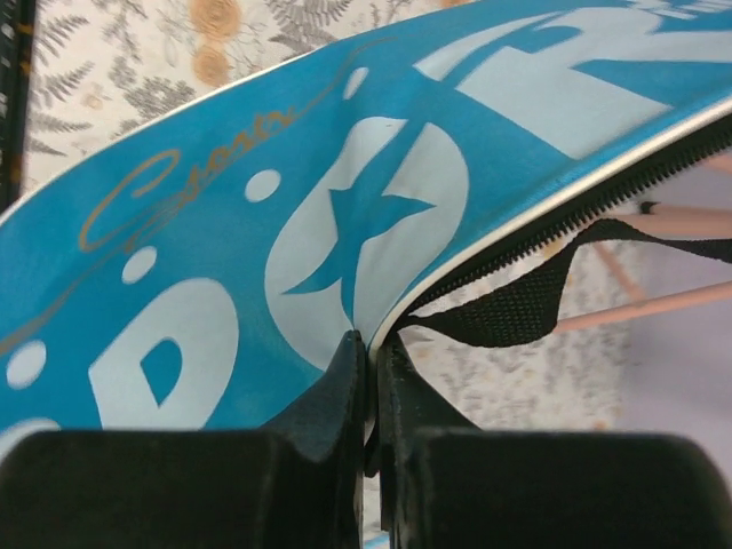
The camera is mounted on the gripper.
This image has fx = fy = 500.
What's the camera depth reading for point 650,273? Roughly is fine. The distance from the camera to point 650,273 is 0.67 meters.
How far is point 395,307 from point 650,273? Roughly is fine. Going straight from point 395,307 to point 650,273 covers 0.66 meters.
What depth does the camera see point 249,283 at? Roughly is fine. Point 249,283 has a depth from the camera of 0.21 meters.
